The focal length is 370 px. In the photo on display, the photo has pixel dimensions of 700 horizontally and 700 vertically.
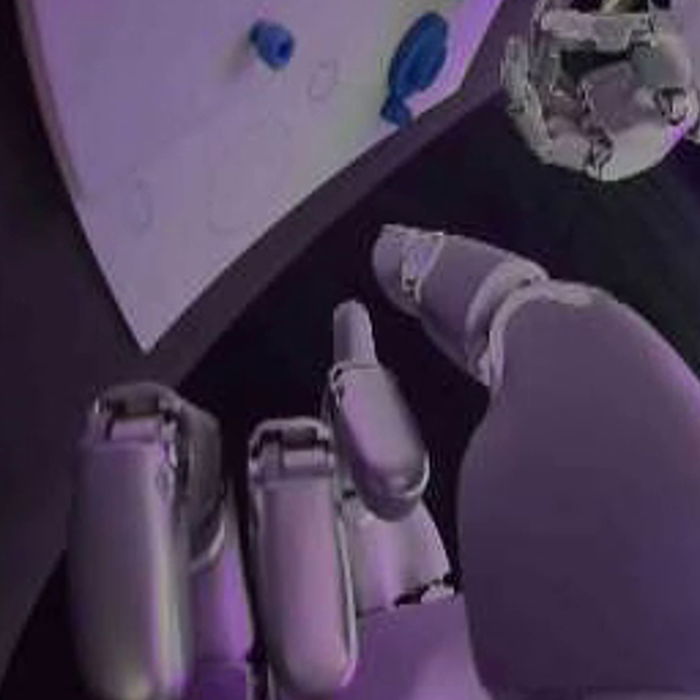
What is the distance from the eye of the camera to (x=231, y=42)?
0.13 meters

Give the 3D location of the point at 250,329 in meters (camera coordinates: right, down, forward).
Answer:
(-0.090, -0.015, 0.333)

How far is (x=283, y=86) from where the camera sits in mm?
176

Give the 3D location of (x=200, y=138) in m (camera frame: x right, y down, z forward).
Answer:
(-0.070, -0.075, 0.154)

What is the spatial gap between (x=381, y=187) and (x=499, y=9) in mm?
218

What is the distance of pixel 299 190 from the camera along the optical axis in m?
0.27

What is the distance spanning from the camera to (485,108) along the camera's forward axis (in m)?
0.56

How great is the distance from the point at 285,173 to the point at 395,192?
228 millimetres

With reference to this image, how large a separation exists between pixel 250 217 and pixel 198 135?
8.7 centimetres

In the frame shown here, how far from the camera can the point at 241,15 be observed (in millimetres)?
123

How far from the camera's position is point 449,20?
0.26 meters

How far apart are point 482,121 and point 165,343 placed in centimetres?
54.5

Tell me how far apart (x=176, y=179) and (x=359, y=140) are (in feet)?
0.58

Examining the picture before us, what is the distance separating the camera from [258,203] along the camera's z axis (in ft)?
0.78

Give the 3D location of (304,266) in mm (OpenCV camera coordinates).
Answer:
(-45, -65, 364)

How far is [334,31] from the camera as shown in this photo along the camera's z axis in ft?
0.57

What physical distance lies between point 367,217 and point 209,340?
0.668ft

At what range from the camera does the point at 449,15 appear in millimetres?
252
